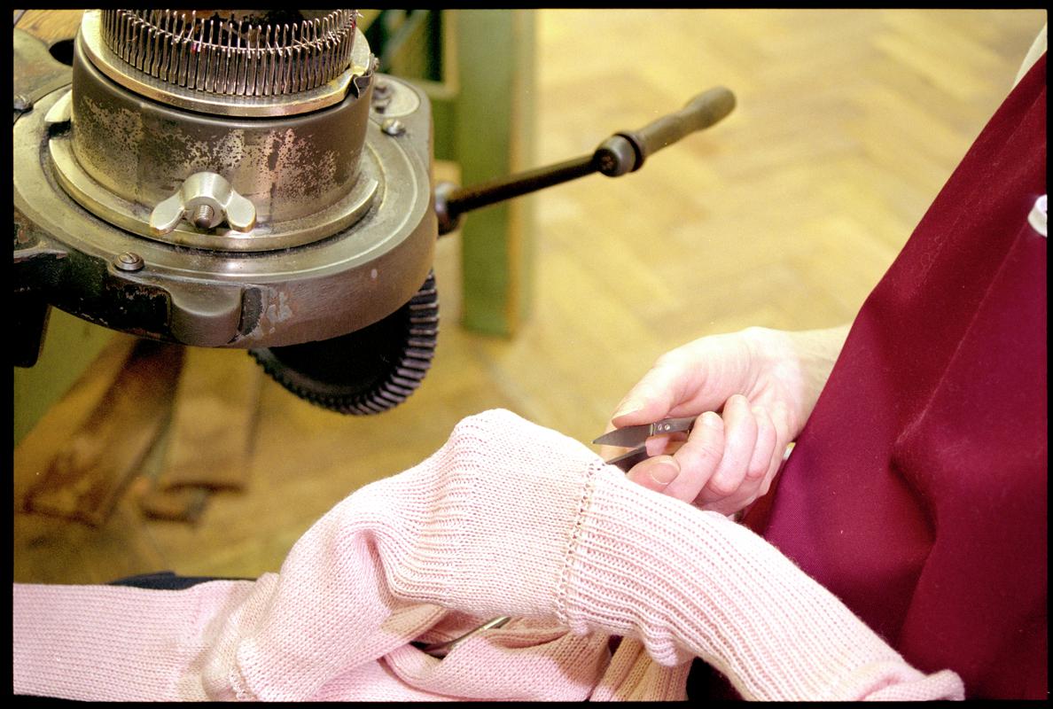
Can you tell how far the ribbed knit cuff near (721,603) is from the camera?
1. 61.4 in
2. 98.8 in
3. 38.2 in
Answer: 3. 38.2 in
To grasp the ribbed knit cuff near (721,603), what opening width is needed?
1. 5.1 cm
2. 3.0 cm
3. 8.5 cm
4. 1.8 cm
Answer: 3. 8.5 cm
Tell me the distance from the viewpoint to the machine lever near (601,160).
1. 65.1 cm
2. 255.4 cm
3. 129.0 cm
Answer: 3. 129.0 cm
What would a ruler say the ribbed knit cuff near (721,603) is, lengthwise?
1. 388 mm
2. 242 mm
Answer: 2. 242 mm
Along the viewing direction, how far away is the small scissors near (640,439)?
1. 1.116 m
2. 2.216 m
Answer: 1. 1.116 m
